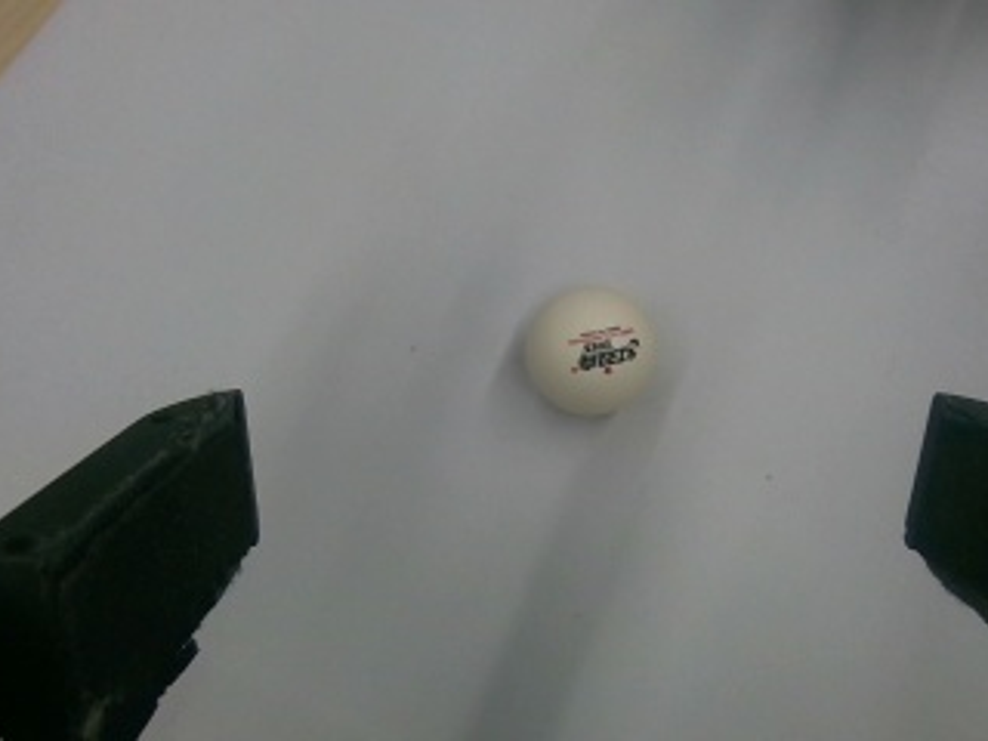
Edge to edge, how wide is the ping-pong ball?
Probably around 3.7 centimeters.
